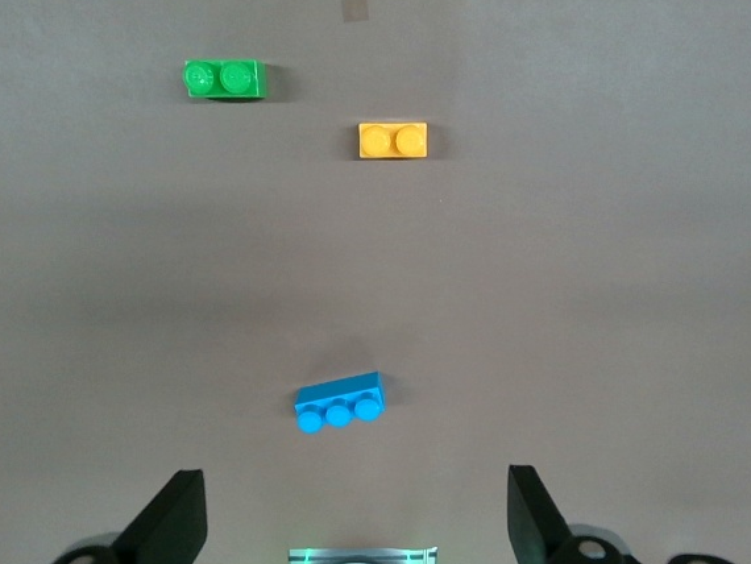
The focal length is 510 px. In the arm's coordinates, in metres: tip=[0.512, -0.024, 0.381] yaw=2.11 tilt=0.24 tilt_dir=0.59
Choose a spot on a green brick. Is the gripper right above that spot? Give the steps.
Green brick: pixel (225, 79)
Spot straight below the gripper: (375, 222)
Error right in the picture ≈ -0.124 m
Error up in the picture ≈ 0.139 m
Picture right, in the arm's axes = (cos(yaw), sin(yaw)) = (cos(2.11), sin(2.11)) = (-0.513, 0.858)
Picture up, in the arm's axes = (-sin(yaw), cos(yaw)) = (-0.858, -0.513)
Move = error right * picture right + error up * picture up = -0.124 * (-0.513, 0.858) + 0.139 * (-0.858, -0.513) = (-0.056, -0.178) m
Target = tip + move = (0.512, -0.024) + (-0.056, -0.178) = (0.456, -0.202) m
Distance to move = sqrt((-0.056)^2 + (-0.178)^2) = 0.187 m
Lined up (within 0.02 m)? 0.187 >= 0.02, so no
